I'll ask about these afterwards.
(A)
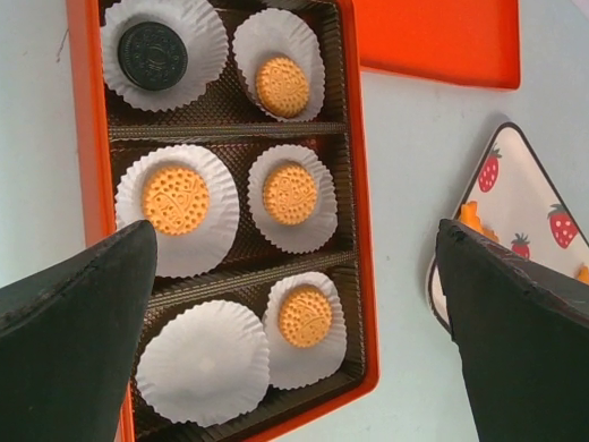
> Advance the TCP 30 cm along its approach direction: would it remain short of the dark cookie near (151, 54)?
No
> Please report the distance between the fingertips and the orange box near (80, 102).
The separation between the fingertips and the orange box near (80, 102) measures 20.4 cm.
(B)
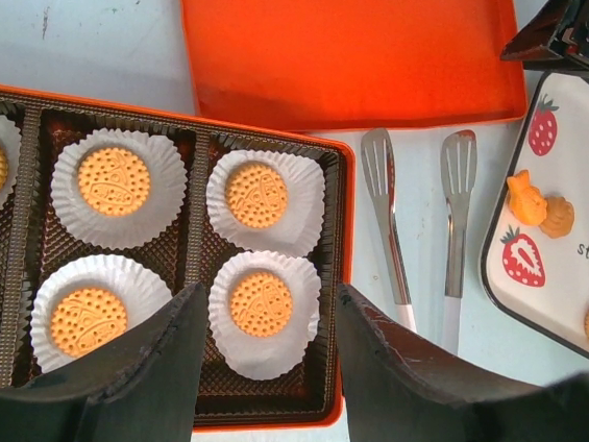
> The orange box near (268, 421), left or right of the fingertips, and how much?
The side offset from the fingertips to the orange box near (268, 421) works out to 0.2 cm left.
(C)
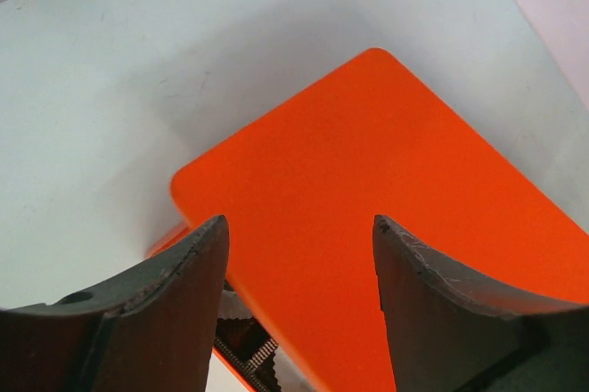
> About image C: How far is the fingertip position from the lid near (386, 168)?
The straight-line distance between the gripper tips and the lid near (386, 168) is 12.7 cm.
